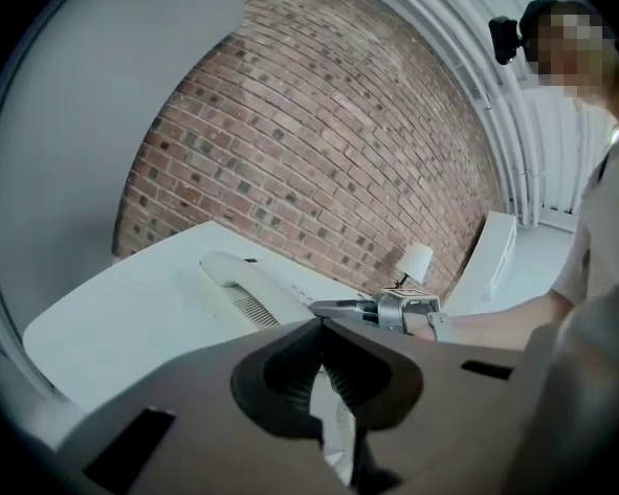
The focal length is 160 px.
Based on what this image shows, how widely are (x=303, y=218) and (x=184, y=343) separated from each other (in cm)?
54.9

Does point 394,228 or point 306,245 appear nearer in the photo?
point 306,245

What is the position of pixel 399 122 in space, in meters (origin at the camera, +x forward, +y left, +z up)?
(0.579, -0.436, 0.610)

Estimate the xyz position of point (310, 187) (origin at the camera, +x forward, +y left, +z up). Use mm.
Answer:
(595, -3, 235)

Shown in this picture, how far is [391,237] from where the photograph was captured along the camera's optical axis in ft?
2.515

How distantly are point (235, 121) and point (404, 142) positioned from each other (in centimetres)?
76.6

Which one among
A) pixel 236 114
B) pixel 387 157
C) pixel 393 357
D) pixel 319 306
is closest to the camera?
pixel 393 357

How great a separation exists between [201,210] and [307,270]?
18.88 inches

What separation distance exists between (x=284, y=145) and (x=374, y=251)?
63.3 centimetres

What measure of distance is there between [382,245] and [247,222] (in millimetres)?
648

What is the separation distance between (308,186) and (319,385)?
0.597m

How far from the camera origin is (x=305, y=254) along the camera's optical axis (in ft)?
2.226

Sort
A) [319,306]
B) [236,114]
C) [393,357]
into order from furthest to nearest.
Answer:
[236,114]
[319,306]
[393,357]

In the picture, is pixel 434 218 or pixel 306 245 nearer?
pixel 306 245

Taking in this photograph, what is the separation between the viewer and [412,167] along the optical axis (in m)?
0.671

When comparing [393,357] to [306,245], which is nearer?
[393,357]

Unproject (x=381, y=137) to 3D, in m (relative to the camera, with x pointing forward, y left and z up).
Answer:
(0.587, -0.326, 0.501)

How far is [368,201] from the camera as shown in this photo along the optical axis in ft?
2.203

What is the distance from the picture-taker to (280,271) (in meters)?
0.510

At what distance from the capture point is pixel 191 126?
1.341 ft

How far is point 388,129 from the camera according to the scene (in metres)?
0.579

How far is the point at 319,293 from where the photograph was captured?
522 mm

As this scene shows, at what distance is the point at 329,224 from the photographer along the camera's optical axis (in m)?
0.662
